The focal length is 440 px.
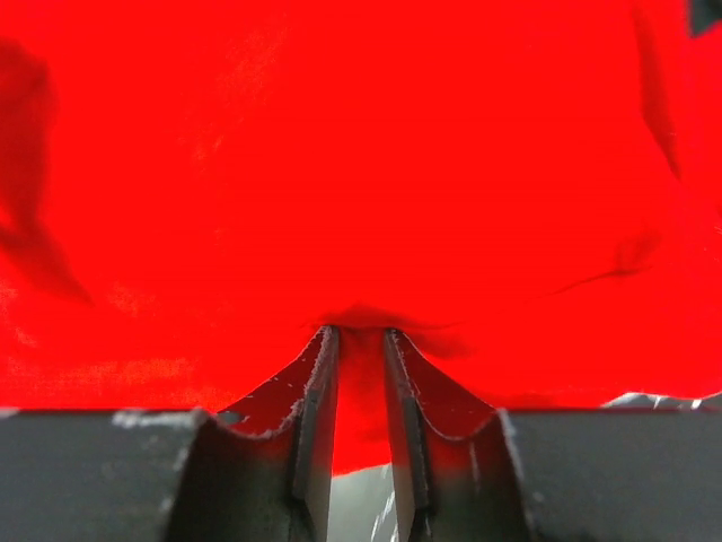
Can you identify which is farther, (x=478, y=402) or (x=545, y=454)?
(x=478, y=402)

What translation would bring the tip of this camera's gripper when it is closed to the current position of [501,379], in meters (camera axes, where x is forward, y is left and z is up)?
(0.000, -0.048, -0.016)

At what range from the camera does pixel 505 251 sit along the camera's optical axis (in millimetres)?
141

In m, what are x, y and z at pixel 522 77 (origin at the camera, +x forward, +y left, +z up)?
(0.131, -0.047, 0.059)

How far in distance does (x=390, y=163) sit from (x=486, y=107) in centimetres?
3.3

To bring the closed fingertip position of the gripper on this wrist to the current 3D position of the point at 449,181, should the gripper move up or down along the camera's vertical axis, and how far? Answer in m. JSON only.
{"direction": "up", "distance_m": 0.049}

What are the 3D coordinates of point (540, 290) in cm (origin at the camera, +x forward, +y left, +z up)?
(14.7, -5.8, -0.5)

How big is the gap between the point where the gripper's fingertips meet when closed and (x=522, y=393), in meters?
0.06

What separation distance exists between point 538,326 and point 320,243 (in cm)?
7.8

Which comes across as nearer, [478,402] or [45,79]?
[478,402]

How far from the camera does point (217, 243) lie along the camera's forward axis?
135 millimetres

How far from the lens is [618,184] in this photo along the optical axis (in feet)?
0.45

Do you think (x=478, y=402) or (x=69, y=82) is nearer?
(x=478, y=402)

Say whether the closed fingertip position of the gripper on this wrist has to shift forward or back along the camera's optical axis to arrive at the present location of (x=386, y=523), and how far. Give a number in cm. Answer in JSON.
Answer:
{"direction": "forward", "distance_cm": 2.9}

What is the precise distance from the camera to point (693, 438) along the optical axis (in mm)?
33

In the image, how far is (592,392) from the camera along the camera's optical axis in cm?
15.4

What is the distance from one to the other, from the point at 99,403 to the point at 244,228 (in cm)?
7.5

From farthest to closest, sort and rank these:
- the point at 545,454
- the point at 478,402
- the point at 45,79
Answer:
the point at 45,79
the point at 478,402
the point at 545,454

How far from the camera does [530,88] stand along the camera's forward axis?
0.13 metres

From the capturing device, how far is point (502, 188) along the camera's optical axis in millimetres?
138

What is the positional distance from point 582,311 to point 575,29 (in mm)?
87

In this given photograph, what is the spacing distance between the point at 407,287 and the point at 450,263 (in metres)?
0.02

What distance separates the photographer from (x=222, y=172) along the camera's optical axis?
0.13m

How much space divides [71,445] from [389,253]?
0.367 ft

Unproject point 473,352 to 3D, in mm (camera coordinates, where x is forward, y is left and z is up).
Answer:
(149, -36, -26)

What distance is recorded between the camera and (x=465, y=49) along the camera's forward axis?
12.7 cm

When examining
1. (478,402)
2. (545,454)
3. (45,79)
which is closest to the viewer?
(545,454)
